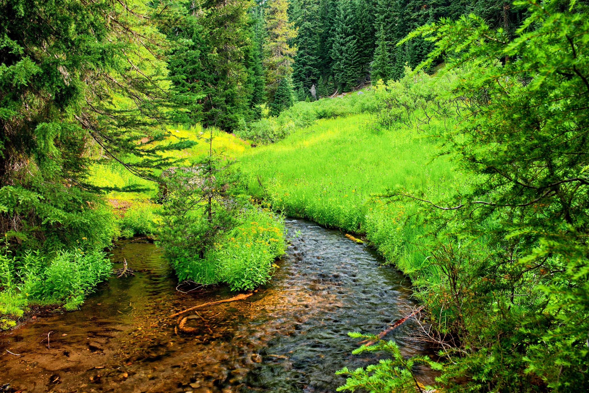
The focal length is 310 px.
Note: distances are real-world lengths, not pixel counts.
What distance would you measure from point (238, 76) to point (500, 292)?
2491cm

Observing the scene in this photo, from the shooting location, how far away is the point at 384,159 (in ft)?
42.3

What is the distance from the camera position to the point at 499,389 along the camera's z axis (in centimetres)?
222

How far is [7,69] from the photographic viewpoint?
4.58 meters

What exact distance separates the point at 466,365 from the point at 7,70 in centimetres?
666

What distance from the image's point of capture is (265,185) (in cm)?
1355

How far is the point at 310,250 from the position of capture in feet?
26.2

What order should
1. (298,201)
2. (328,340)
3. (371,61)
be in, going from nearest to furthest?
(328,340) < (298,201) < (371,61)

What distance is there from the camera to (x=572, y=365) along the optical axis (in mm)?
1533

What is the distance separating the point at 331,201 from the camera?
10241 millimetres

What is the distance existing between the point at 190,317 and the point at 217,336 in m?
0.80

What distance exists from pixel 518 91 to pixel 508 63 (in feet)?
1.24

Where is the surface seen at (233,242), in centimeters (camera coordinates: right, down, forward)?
(-136, 102, 698)

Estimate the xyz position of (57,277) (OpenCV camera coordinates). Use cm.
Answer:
(-402, 137, 533)

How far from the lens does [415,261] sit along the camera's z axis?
6.27 m

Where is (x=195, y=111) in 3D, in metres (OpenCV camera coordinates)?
(-2.48, -2.12, 7.81)

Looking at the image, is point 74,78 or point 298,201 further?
point 298,201

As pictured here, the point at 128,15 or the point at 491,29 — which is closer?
the point at 491,29

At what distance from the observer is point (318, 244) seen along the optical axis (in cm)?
840

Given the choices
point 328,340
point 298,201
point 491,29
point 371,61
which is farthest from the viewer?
point 371,61

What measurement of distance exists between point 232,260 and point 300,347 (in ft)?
8.45

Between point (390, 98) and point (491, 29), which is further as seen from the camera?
point (390, 98)

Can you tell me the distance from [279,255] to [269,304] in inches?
88.5
